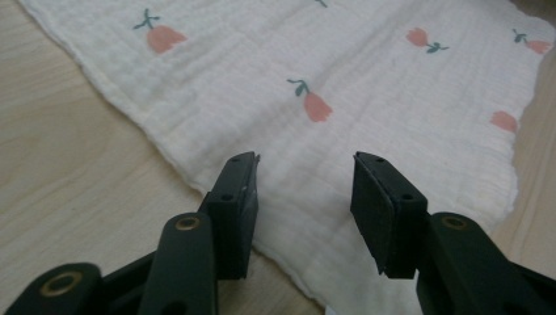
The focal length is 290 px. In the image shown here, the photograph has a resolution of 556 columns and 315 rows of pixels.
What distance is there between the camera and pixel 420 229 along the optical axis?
7.0 centimetres

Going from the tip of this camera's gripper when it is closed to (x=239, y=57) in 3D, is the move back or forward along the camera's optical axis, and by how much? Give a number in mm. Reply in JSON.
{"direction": "forward", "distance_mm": 33}

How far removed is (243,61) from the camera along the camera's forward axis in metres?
0.15

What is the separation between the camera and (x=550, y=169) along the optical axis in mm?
157

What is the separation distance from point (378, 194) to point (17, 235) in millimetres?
114

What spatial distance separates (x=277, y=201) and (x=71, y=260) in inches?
2.87

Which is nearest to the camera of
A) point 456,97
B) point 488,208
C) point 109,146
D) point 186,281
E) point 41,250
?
point 186,281

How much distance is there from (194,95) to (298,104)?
0.162 feet

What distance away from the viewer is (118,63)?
0.426ft

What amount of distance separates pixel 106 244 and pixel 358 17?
0.19m

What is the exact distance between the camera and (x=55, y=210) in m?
0.10

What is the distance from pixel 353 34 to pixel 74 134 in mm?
156

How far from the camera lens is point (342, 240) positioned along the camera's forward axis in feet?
0.37

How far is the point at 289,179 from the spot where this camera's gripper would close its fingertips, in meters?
0.009

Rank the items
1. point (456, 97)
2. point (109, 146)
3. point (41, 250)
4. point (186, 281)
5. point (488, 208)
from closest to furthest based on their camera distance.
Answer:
point (186, 281) → point (41, 250) → point (109, 146) → point (488, 208) → point (456, 97)

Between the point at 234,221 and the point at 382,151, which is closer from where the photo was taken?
the point at 234,221

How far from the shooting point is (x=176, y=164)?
114 mm

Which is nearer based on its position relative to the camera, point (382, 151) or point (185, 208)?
point (185, 208)

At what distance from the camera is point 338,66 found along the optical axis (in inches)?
6.26

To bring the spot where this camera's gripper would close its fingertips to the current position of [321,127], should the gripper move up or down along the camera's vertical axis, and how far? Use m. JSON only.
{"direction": "up", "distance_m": 0.022}

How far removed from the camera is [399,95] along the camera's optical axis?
159mm

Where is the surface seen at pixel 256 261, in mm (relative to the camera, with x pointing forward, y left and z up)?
(104, 8, -38)

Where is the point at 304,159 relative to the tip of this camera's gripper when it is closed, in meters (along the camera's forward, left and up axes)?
(0.014, -0.002, 0.007)

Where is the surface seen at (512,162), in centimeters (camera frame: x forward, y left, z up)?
(15.4, -12.7, -0.2)

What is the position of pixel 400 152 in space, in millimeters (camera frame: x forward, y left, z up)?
(140, -60, 2)

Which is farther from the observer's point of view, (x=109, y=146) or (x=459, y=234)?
(x=109, y=146)
